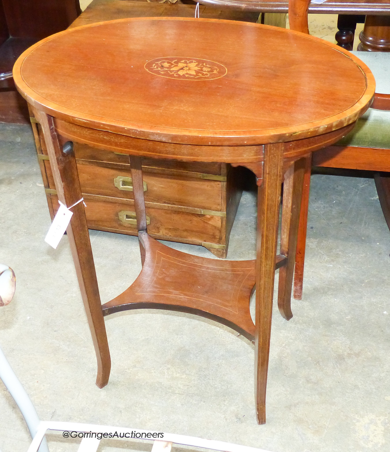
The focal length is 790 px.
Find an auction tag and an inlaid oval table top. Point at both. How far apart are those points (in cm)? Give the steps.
Auction tag: at (58, 226), depth ≈ 134.8 cm
Inlaid oval table top: at (195, 82), depth ≈ 129.6 cm
Gap across the image ≈ 33.0 cm
Depth gap = 134.8 − 129.6 = 5.2 cm
Total distance = √(gap across the image² + depth gap²) = √(33.0² + 5.2²) = 33.4 cm
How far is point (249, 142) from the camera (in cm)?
115.0
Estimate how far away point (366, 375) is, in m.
1.620
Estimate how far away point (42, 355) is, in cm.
168.4
